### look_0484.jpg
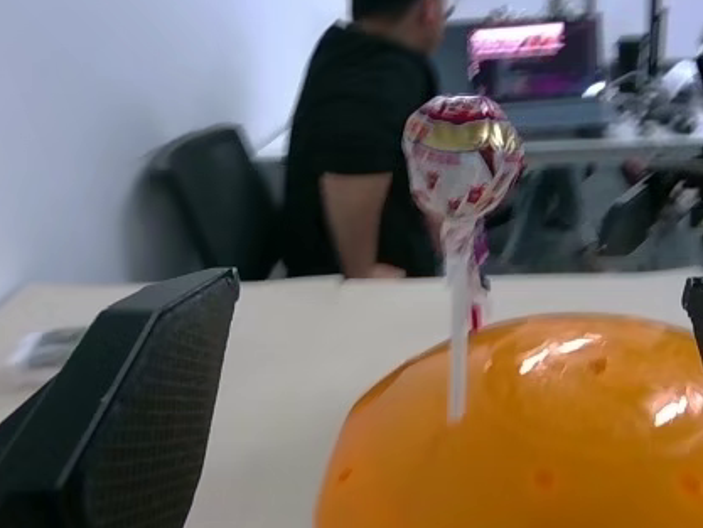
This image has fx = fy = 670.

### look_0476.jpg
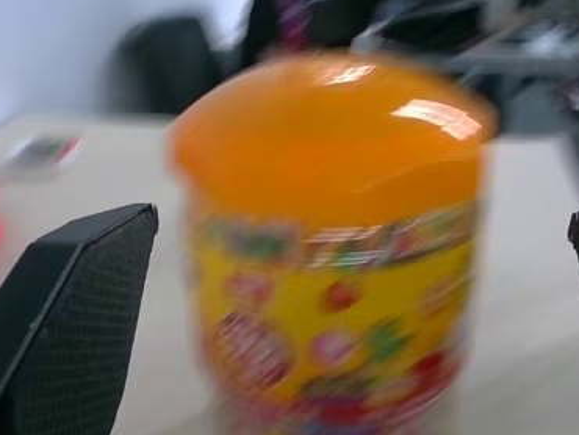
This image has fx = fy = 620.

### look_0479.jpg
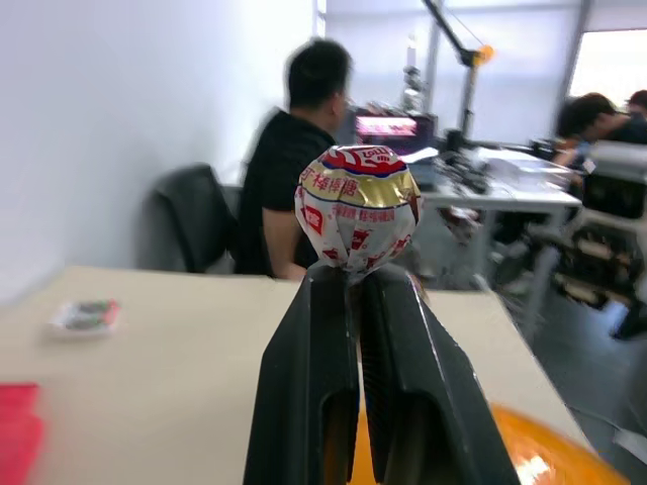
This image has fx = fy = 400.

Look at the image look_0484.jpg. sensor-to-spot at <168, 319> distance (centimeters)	7.9
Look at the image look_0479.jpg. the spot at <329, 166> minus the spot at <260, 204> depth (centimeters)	-85.8
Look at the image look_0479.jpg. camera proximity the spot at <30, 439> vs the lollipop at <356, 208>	lollipop at <356, 208>
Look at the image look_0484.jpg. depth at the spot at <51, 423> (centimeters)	6.4
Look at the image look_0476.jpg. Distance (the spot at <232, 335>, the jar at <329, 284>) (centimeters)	5.4
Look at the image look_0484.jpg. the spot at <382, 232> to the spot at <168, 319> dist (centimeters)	85.4
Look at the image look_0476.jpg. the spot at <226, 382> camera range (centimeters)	27.0
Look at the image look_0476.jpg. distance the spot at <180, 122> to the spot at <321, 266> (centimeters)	9.0
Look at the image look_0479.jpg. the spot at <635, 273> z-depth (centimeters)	26.0
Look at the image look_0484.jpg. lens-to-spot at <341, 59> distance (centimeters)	97.3
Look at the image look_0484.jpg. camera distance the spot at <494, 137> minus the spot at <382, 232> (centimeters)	-77.5
